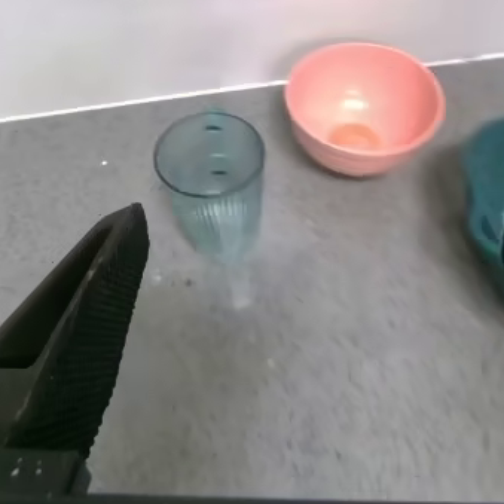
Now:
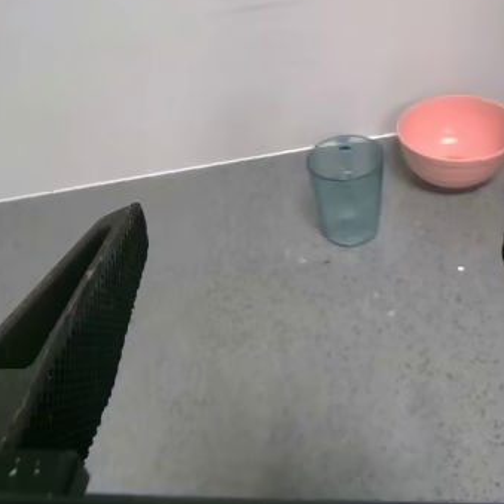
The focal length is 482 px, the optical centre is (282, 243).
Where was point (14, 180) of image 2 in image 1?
out of view
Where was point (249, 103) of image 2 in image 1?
[77, 34]
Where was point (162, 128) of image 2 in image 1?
out of view
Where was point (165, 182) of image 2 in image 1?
out of view
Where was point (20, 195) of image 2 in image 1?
out of view
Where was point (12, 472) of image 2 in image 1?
on the gripper
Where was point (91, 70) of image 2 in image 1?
out of view
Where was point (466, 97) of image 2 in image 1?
[376, 47]
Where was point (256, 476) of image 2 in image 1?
out of view
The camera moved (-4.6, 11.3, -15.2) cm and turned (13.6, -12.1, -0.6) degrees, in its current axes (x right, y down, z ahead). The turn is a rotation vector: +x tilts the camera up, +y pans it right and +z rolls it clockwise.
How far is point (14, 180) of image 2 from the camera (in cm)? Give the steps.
Match in image 1: out of view, so can't triangulate
Estimated depth ≈ 75.8 cm
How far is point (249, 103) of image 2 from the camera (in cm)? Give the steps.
Match in image 1: (77, 34)
Lens distortion: small
With the camera's turn undone = (77, 34) rotated by (-13.6, 12.1, 0.6) degrees = (200, 167)
Shift in y = 167 - 103 = 64 px
Pixels from centre = 167 - 243 = -76 px
Depth = (focal length × move down - pixels from centre × move ahead) / shift = (482 × 11.3 - (-76) × (-15.2)) / 64 = (5446.6 - 1155.2) / 64 = 4291.4 / 64 = 67.1 cm
